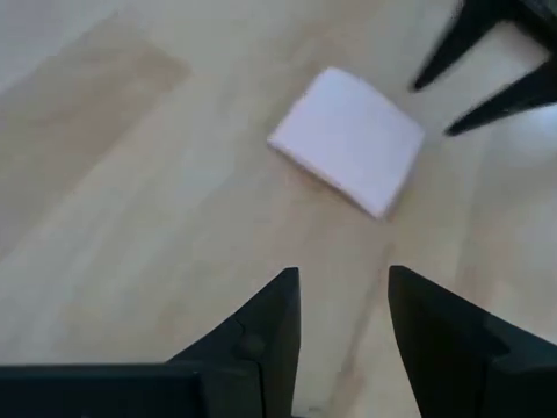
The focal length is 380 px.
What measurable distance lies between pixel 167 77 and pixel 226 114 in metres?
0.035

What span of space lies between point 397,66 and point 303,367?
0.699 feet

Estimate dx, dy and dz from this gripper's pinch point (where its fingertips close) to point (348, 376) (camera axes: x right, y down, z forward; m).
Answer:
(0.013, 0.056, 0.059)

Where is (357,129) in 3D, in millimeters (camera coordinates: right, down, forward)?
(49, -48, 227)

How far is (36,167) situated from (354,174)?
15.1cm

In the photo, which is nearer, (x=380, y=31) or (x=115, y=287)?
(x=115, y=287)

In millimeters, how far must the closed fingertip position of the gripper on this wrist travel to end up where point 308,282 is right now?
72

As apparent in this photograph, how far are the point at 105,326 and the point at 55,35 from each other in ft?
0.455

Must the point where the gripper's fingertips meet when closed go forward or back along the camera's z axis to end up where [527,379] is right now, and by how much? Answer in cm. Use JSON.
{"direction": "back", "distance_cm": 6.3}

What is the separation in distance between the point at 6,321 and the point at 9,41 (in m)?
0.123

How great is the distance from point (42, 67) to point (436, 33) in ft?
0.914

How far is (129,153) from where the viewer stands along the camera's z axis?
17.5cm

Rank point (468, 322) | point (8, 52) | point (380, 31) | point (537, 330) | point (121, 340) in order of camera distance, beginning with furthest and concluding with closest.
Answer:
point (380, 31), point (537, 330), point (8, 52), point (121, 340), point (468, 322)

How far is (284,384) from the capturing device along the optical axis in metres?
0.077

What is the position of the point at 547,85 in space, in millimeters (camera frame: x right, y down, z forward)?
(136, -63, 179)

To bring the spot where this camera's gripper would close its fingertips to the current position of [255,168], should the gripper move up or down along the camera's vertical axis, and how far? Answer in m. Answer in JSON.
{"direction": "up", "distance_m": 0.041}

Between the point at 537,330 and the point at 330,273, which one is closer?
the point at 330,273

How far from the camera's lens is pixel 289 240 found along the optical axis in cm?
18.4

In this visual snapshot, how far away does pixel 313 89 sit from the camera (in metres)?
0.228

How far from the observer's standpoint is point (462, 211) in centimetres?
23.1

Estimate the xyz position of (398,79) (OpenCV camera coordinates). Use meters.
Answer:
(0.085, -0.092, 0.260)

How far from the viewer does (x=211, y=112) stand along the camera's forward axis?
198mm

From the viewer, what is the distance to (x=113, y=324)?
5.76 inches

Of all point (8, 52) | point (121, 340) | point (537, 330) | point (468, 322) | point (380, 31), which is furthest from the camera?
point (380, 31)

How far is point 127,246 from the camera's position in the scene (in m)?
0.159

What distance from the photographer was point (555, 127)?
0.310m
